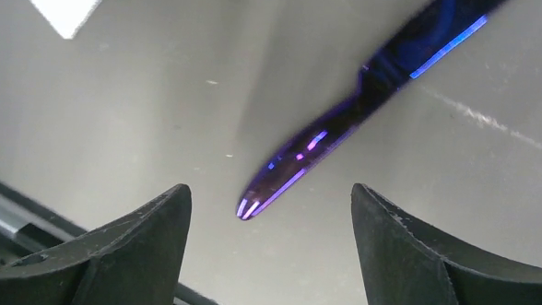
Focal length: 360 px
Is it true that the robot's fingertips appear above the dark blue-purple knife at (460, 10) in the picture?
No.

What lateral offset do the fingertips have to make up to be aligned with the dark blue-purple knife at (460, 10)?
74 millimetres to the right.

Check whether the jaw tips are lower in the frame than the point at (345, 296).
No.

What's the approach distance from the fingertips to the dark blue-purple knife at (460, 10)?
48 millimetres.

